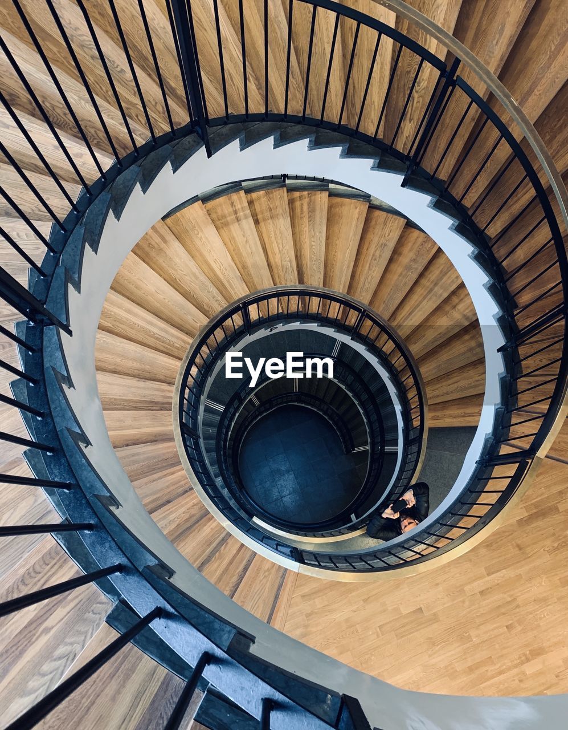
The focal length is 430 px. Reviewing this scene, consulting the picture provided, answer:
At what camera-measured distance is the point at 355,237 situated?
571 centimetres

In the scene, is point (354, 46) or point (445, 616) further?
point (445, 616)

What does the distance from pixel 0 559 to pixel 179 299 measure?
137 inches

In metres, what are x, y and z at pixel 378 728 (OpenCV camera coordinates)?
(0.47, 1.80, 2.11)

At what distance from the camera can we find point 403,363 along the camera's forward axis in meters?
7.02

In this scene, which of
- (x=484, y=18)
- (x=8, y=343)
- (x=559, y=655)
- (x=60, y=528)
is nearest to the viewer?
(x=60, y=528)

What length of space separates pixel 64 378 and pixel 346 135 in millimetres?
3616

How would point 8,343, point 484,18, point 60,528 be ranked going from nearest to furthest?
1. point 60,528
2. point 8,343
3. point 484,18

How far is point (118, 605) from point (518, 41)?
5530 mm

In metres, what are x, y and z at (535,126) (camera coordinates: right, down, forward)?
(2.46, -2.33, 4.16)

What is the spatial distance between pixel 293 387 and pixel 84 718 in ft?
32.8

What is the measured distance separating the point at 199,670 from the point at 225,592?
331cm

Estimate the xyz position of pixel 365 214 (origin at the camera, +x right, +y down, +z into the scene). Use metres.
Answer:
(1.09, -2.02, 5.70)

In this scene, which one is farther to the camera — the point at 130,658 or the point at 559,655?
the point at 559,655

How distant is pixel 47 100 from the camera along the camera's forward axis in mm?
3064

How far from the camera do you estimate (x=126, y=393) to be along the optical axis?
16.5 feet

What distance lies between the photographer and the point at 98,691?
1.88m

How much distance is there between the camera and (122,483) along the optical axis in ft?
12.2

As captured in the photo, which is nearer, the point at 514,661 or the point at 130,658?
the point at 130,658

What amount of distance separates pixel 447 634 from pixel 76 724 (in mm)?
4177

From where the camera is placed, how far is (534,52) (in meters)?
3.90

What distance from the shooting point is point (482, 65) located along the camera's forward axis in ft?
10.0

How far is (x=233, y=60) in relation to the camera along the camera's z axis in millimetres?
3844
